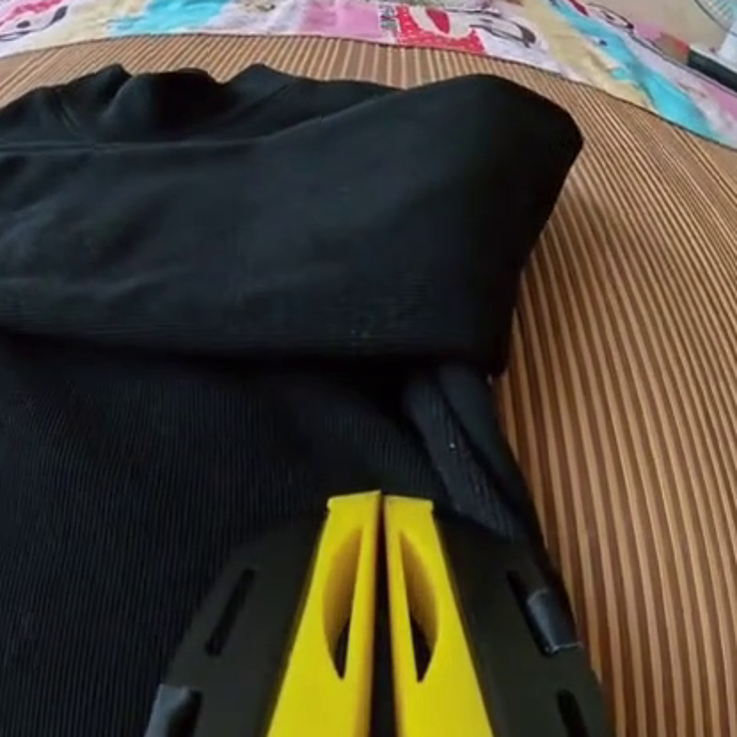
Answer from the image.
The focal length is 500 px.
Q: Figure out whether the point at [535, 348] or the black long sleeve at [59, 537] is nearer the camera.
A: the black long sleeve at [59, 537]
